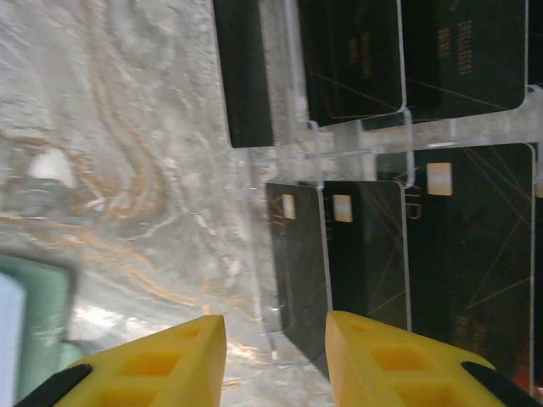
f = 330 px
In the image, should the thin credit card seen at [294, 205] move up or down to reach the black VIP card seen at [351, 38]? up
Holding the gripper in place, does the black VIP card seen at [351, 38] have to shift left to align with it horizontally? yes
